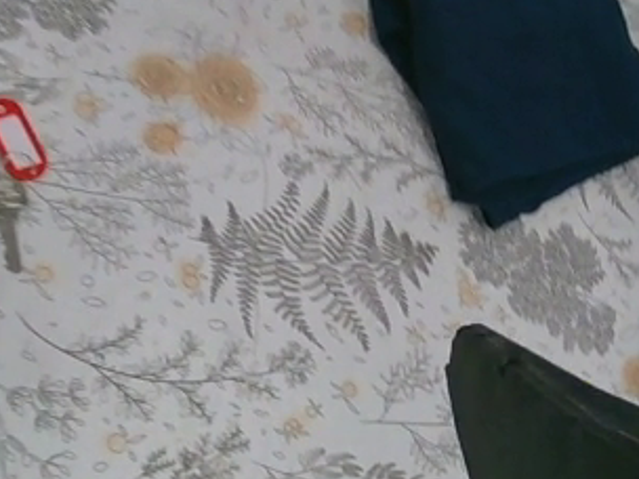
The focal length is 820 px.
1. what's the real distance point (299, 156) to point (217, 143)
Around 0.053 m.
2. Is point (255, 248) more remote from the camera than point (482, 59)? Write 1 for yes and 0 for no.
0
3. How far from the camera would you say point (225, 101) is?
Its depth is about 0.479 m.
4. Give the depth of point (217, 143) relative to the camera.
Approximately 0.465 m.
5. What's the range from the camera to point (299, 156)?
It's 0.491 m away.
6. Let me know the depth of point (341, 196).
Roughly 0.496 m from the viewpoint.
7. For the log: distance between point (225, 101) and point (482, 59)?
Looks like 0.182 m.
